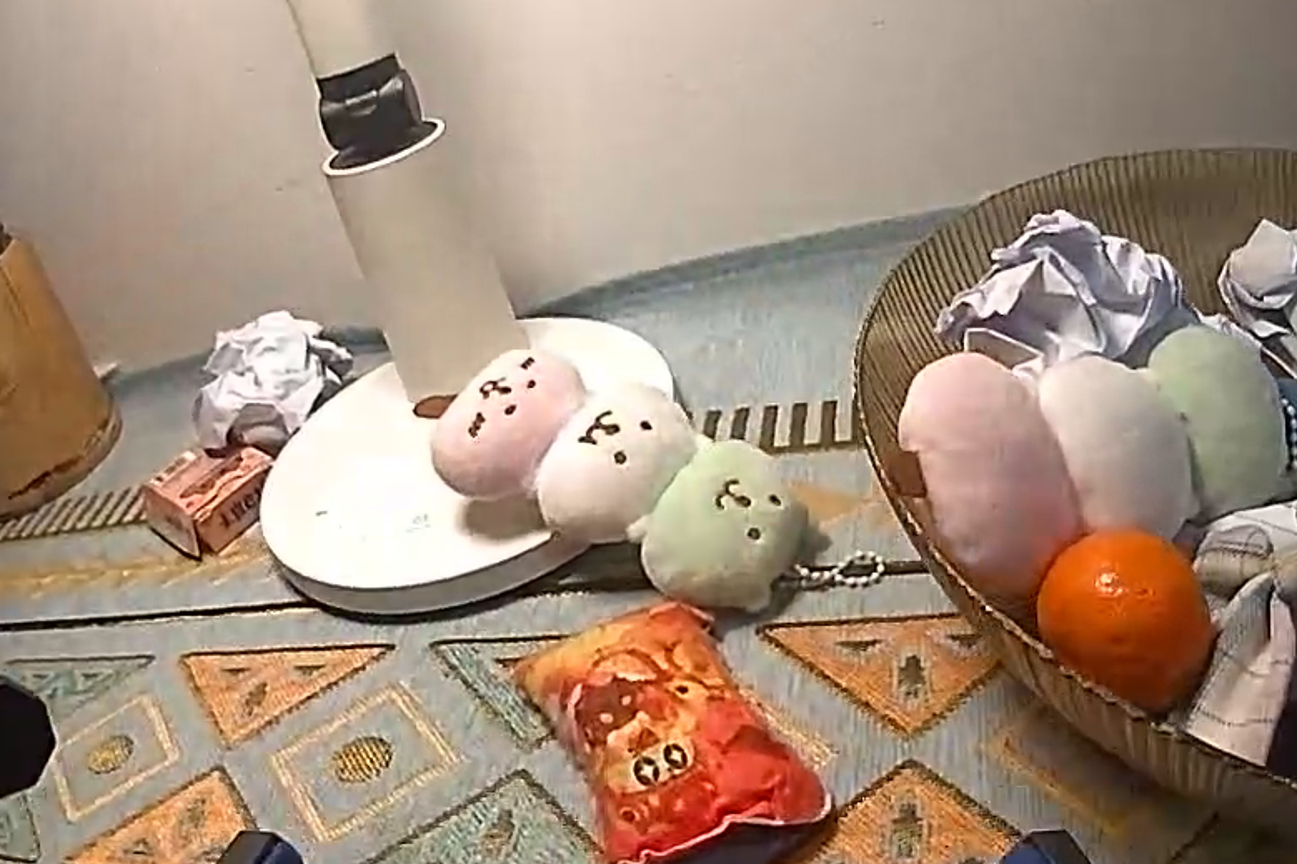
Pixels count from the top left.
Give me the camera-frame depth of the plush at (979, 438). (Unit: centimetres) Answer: 20.7cm
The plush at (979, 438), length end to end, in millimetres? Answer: 54mm
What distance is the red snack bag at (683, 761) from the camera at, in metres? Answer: 0.229m
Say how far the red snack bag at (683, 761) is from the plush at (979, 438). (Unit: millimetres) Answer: 96mm
